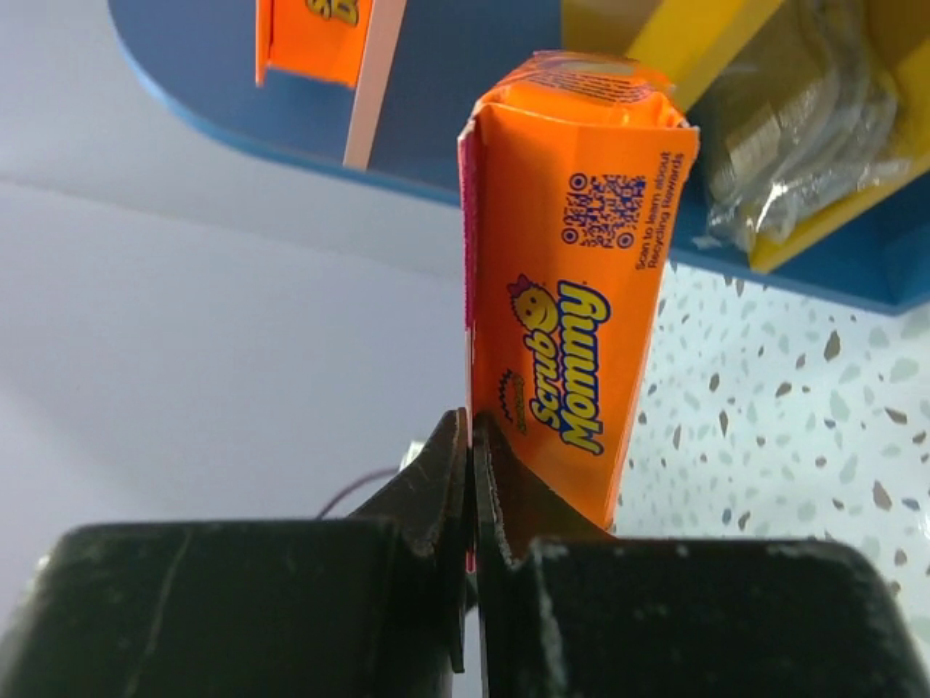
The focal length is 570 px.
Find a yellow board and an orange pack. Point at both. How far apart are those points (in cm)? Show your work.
Yellow board: at (898, 22), depth ≈ 27.8 cm
Orange pack: at (579, 149), depth ≈ 9.9 cm
Difference in the image plane ≈ 22.9 cm
Depth difference = 27.8 - 9.9 = 17.9 cm
Straight-line distance = sqrt(difference in the image plane^2 + depth difference^2) = sqrt(22.9^2 + 17.9^2) = 29.1 cm
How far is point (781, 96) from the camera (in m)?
0.287
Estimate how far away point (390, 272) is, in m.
0.951
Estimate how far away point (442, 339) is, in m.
0.945
